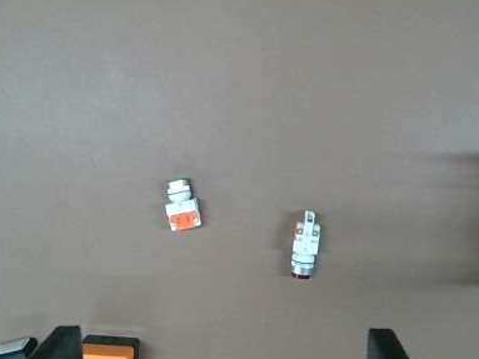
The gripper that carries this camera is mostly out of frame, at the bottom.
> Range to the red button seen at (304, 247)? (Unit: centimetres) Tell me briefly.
About 59.1 centimeters from the camera.
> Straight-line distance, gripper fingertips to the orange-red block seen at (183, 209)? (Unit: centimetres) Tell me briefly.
Around 44.2 centimeters, I'd say.
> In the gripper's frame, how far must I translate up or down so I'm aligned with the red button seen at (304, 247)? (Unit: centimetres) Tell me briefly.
The gripper should go 6.5 centimeters down.
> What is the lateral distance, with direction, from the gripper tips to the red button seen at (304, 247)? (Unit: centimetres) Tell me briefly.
From here, 6.9 centimeters right.
